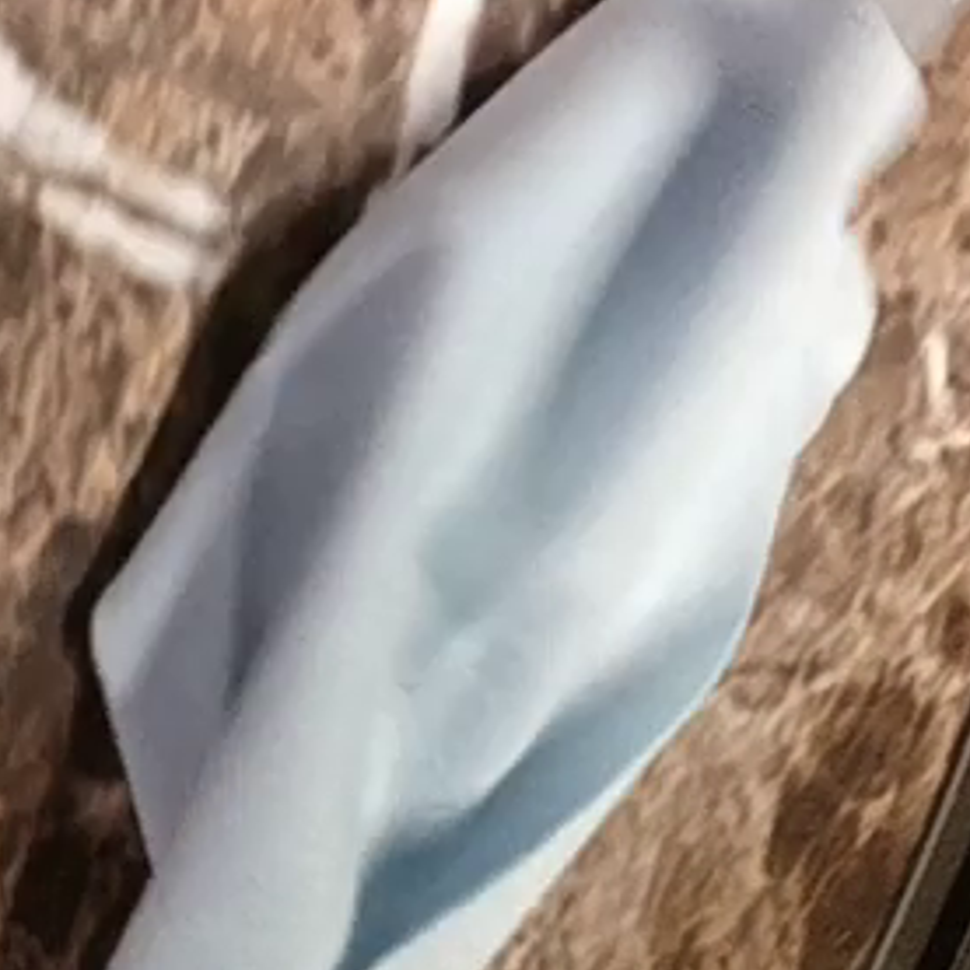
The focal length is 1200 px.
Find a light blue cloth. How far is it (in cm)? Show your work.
Pixel: (442, 579)
Opposite edges: (216, 429), (680, 724)
Size in the image = √((680 - 216)² + (724 - 429)²) = 550 px
True size ≈ 4.8 cm
Distance from the camera = focal length · true size / size in the image = 1200 · 4.8 / 550 = 10.5 cm
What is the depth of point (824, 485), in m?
0.126
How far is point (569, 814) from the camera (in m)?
0.099
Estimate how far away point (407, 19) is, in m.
0.109
